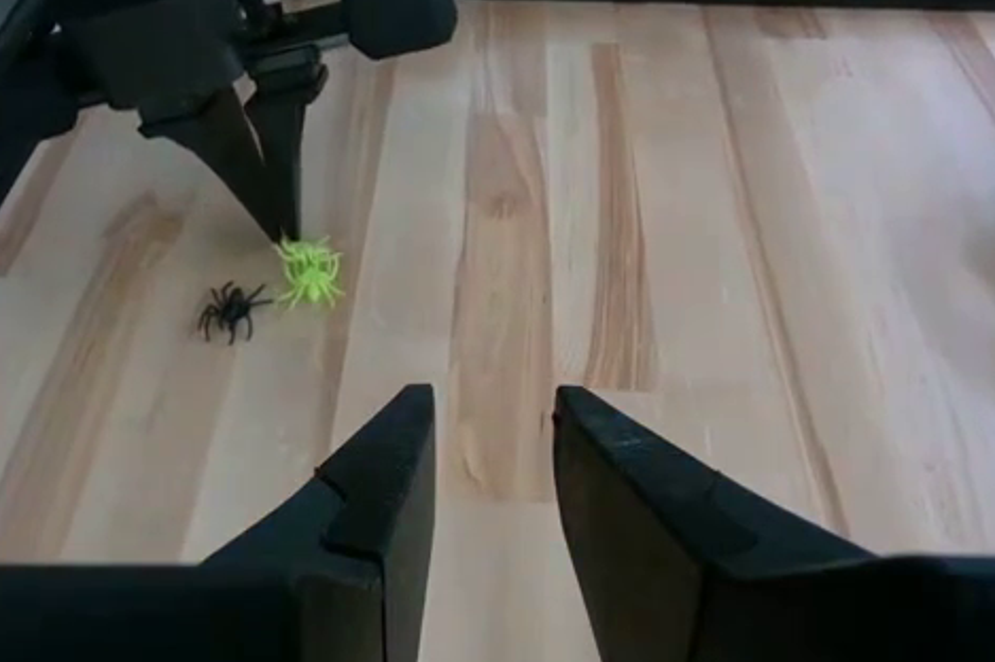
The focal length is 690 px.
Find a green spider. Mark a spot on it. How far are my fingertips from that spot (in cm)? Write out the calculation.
Where the fingertips would meet: at (510, 426), depth ~ 10.9 cm
Green spider: at (308, 255), depth ~ 31.8 cm
Forward = object depth - fingertip depth = 31.8 - 10.9 = 20.9 cm
Right of the fingertips ~ -7.2 cm
Down from the fingertips ~ -4.3 cm
Distance = sqrt(forward**2 + right**2 + down**2) = sqrt(20.9**2 + (-7.2)**2 + (-4.3)**2) = 22.5 cm
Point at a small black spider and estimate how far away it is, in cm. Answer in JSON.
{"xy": [232, 304], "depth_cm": 30.4}
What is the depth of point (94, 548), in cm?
24.4
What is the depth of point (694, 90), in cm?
38.7
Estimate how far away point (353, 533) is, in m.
0.06
